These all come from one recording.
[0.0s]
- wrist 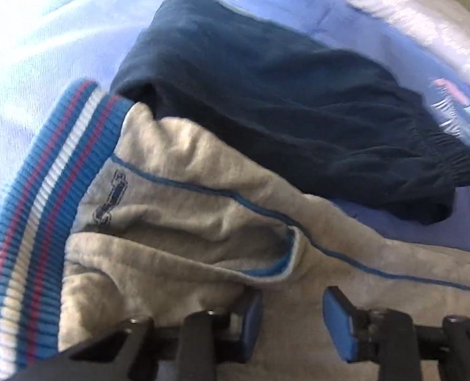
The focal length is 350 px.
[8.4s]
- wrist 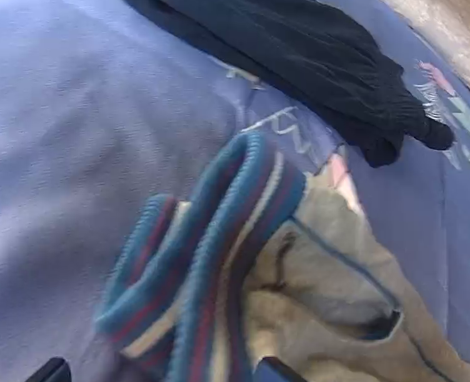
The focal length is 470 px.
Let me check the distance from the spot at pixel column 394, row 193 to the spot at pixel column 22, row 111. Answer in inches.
12.9 inches

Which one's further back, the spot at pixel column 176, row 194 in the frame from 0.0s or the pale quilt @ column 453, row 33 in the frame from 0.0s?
the pale quilt @ column 453, row 33 in the frame from 0.0s

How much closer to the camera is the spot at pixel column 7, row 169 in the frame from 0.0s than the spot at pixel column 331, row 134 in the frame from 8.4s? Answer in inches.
9.0 inches

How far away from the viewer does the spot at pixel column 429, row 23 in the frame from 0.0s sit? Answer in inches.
22.7 inches

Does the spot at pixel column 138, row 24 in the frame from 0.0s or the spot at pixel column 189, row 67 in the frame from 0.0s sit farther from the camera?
the spot at pixel column 138, row 24 in the frame from 0.0s

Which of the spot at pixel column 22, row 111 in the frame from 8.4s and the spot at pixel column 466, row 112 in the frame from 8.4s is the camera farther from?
the spot at pixel column 466, row 112 in the frame from 8.4s

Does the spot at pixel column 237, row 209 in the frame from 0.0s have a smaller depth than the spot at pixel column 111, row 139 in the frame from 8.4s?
yes

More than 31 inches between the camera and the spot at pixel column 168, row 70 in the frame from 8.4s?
no

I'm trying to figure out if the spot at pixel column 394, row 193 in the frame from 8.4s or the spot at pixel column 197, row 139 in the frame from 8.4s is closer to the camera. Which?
the spot at pixel column 197, row 139 in the frame from 8.4s

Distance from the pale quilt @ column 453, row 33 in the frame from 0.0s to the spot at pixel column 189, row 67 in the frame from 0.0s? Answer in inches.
26.3 inches

